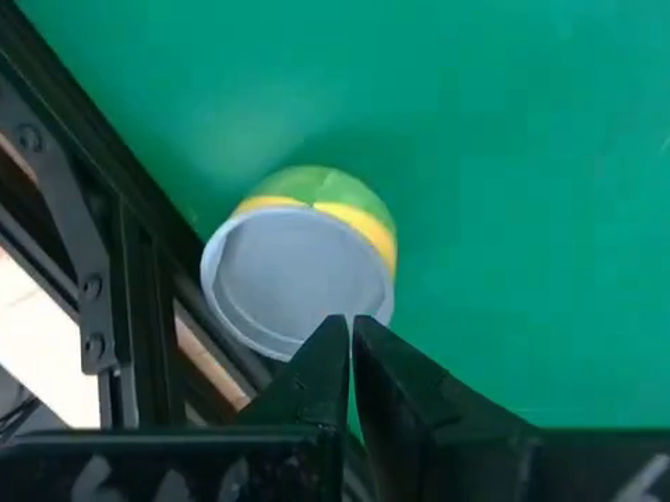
Seen from the camera, the green-and-yellow can at [303, 265] lies at a depth of 142 mm.
Along the camera's viewing axis, the spot at [304, 161] is 159 mm out.
Behind the spot at [619, 177], at a greater camera distance, sits the spot at [663, 354], by 33 mm.
Comparing the spot at [285, 122] with the spot at [478, 308], the nearer to the camera is the spot at [285, 122].
The estimated distance from the green-and-yellow can at [303, 265] to the spot at [235, 105] is 60 mm.
From the viewpoint of this photo, the spot at [235, 105] is 152 mm away.
